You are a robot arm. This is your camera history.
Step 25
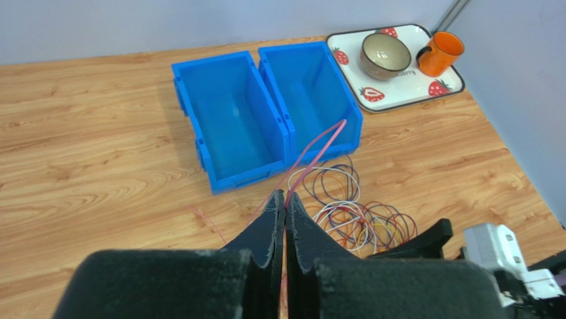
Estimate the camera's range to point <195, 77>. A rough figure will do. 557 mm.
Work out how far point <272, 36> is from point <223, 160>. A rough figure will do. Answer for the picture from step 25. 373 mm.
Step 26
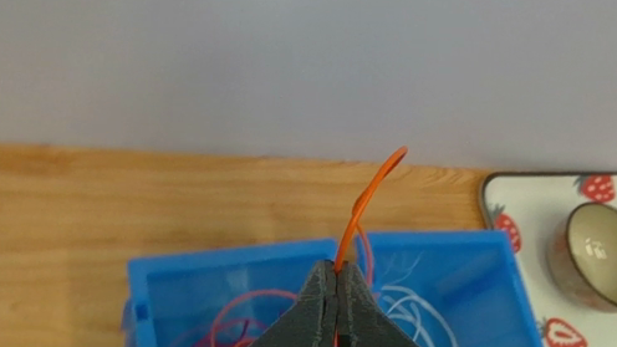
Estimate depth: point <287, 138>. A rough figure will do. 543 mm.
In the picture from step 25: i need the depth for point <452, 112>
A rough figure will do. 758 mm.
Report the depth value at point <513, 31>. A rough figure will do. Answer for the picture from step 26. 449 mm.
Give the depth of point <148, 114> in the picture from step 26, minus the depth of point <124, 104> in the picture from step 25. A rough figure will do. -113 mm.
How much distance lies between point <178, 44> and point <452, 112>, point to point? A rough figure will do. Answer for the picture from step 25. 716 mm.
